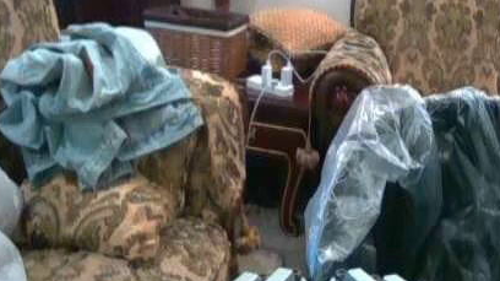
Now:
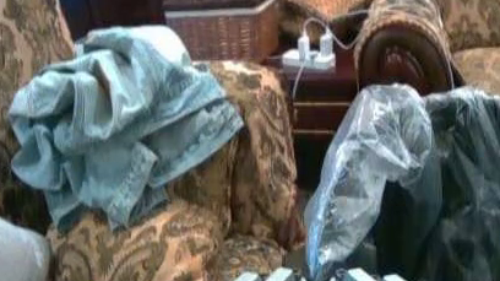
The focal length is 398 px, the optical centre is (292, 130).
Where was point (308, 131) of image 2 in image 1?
[262, 150]
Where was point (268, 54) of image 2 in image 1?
[235, 76]
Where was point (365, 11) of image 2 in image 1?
[324, 53]
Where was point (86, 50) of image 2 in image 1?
[73, 38]
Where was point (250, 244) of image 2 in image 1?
[198, 224]
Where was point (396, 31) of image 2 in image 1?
[345, 73]
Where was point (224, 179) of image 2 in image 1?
[182, 167]
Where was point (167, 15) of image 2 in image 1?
[146, 23]
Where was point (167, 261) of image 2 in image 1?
[126, 221]
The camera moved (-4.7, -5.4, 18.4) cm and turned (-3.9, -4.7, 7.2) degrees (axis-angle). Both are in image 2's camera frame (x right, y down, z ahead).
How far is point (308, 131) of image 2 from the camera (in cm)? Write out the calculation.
Same point in image 1: (262, 150)
Lens distortion: small
Corrected for the turn = (262, 150) rotated by (3.9, 4.7, -7.2) degrees = (296, 124)
Shift in x = 296 - 308 = -12 px
Pixels from centre = 296 - 292 = 4 px
Depth = (focal length * move right - pixels from centre * move ahead) / shift = (398 * (-4.7) - 4 * 18.4) / (-12) = (-1870.6 - 73.6) / (-12) = -1944.2 / (-12) = 162.0 cm
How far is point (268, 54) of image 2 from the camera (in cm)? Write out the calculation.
Same point in image 1: (235, 76)
Lens distortion: small, but non-square pixels can throw off triangulation
Depth ≈ 169.5 cm
